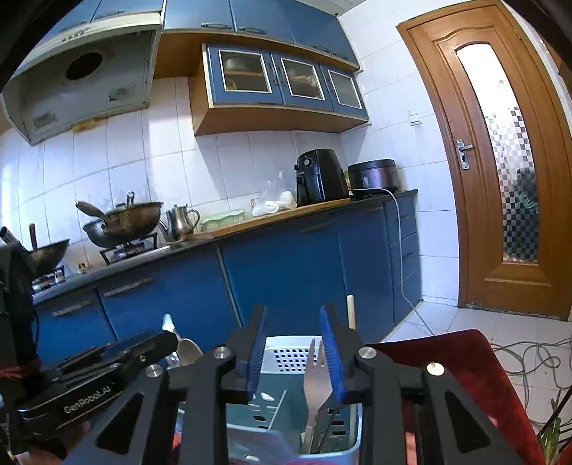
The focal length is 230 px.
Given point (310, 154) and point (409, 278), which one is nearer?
point (310, 154)

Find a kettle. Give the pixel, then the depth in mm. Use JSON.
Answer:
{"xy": [181, 221], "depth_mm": 951}

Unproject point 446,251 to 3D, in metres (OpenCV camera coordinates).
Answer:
(1.017, 0.098, 1.200)

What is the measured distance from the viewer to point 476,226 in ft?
3.293

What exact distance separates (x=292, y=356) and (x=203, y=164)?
1073 mm

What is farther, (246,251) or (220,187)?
(220,187)

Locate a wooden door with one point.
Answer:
(506,159)

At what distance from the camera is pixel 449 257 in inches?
46.92

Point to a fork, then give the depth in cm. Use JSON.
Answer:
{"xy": [316, 382], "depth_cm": 15.0}

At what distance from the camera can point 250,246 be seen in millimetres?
703

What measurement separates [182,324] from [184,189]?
0.719 metres

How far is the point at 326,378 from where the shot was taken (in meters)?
0.150

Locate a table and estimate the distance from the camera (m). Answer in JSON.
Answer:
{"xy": [277, 215], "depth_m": 0.741}

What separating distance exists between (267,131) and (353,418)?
56.79 inches

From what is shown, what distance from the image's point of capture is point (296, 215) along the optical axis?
0.777m

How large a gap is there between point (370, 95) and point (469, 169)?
2.758 feet

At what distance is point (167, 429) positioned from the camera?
0.153 ft

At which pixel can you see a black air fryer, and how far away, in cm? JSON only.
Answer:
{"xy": [318, 178], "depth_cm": 111.6}

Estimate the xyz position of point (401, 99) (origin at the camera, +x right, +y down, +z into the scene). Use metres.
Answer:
(0.738, -0.888, 1.189)

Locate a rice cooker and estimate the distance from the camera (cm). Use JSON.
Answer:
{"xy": [375, 176], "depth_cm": 125.4}

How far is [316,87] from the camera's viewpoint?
3.794ft

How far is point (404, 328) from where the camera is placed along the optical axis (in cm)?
117.4

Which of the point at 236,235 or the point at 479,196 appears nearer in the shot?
the point at 236,235
